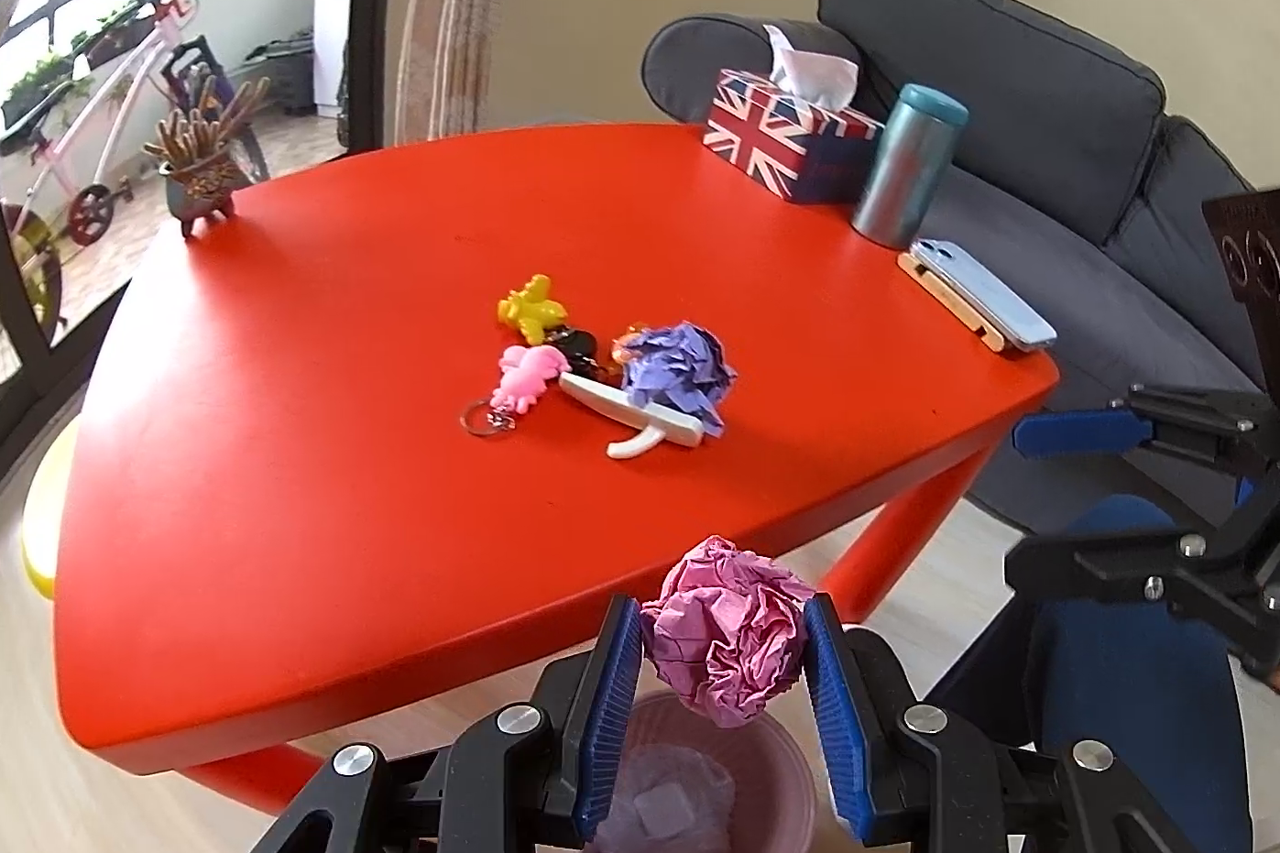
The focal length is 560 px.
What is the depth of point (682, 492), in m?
0.257
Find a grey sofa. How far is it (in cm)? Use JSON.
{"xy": [1035, 93], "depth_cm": 82.2}
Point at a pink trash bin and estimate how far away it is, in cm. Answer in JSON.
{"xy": [790, 836], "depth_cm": 42.0}
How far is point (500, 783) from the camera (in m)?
0.062
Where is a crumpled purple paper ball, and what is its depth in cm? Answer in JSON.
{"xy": [678, 371], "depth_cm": 25.3}
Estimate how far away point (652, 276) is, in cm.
36.6
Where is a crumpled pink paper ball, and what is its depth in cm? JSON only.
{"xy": [730, 641], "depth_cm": 10.5}
